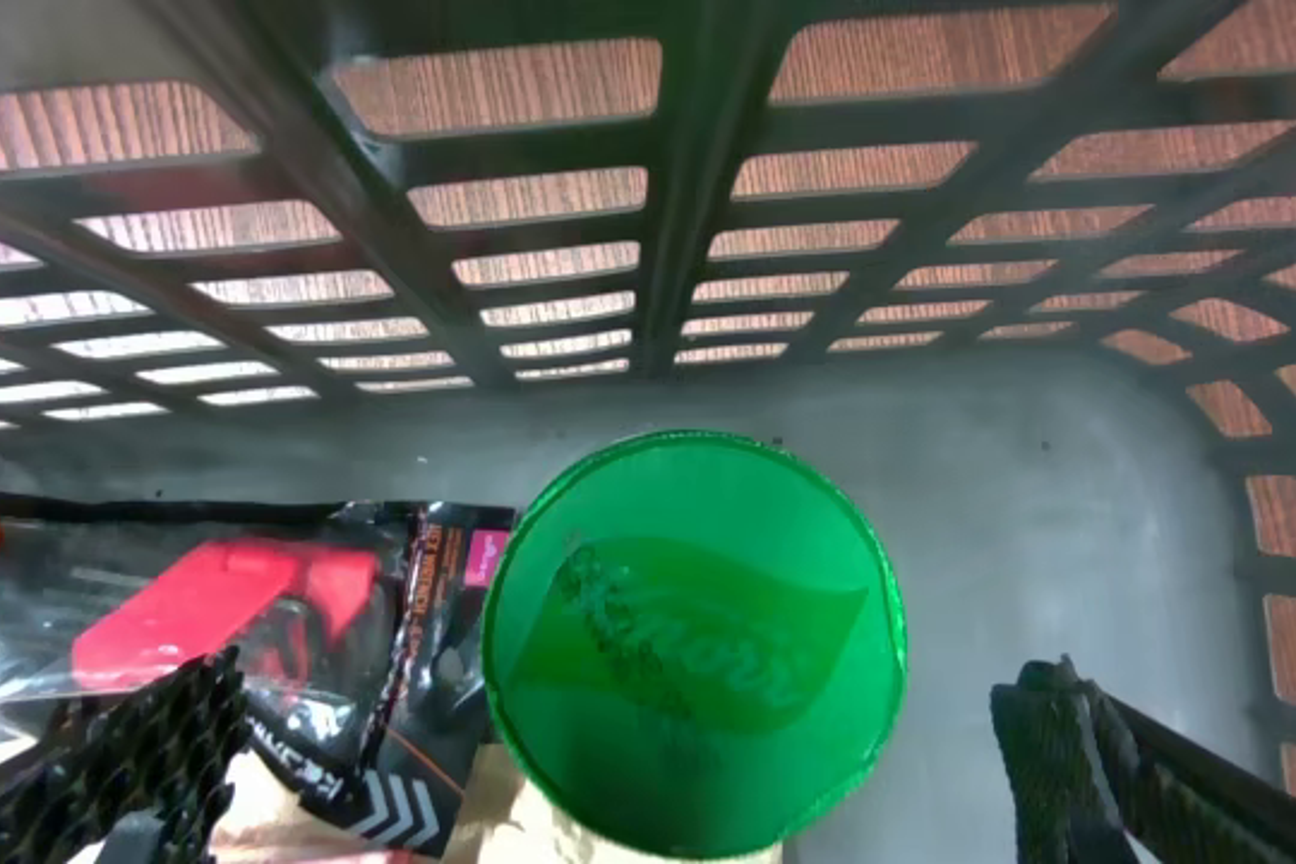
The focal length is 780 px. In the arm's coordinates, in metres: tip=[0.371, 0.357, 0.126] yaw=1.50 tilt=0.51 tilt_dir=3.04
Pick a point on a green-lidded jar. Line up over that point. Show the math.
Green-lidded jar: at (697, 651)
Going straight down, the gripper lands at: (611, 665)
Offset right in the picture ≈ 0.013 m
Offset up in the picture ≈ 0.002 m
Picture right, in the arm's axes = (cos(yaw), sin(yaw)) = (cos(1.50), sin(1.50)) = (0.071, 0.997)
Picture up, in the arm's axes = (-sin(yaw), cos(yaw)) = (-0.997, 0.071)
Move = offset right × picture right + offset up × picture up = 0.013 × (0.071, 0.997) + 0.002 × (-0.997, 0.071) = (-0.001, 0.013) m
Goal = tip + move = (0.371, 0.357) + (-0.001, 0.013) = (0.370, 0.370) m
Distance to move = √((-0.001)² + 0.013²) = 0.013 m
Already lined up (within 0.02 m)? 0.013 < 0.02, so yes
